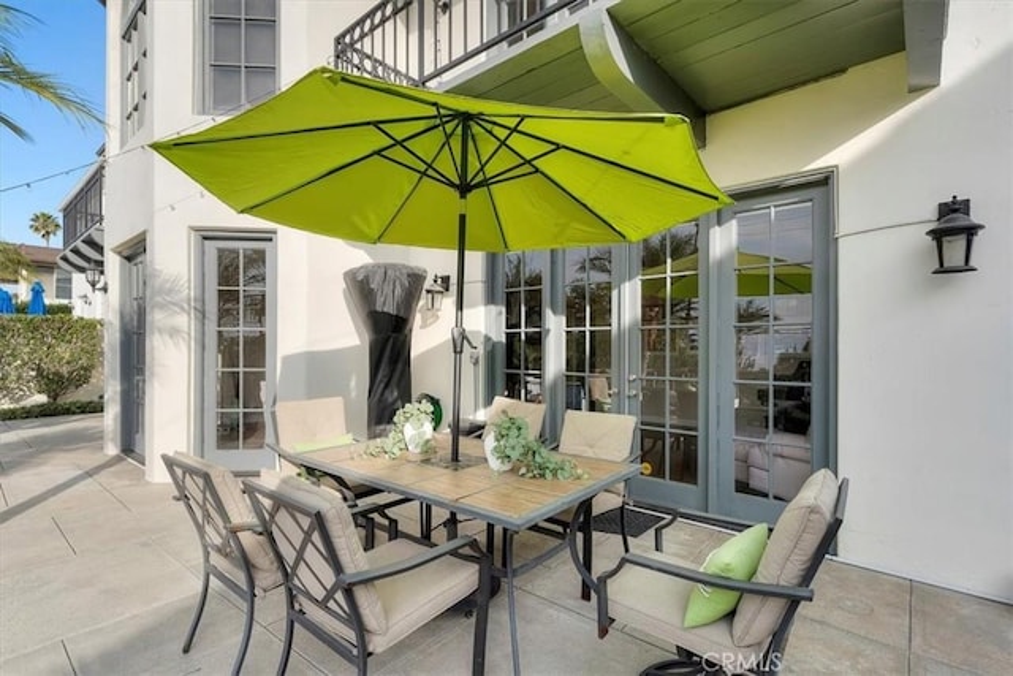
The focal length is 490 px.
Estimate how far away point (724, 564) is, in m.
1.72
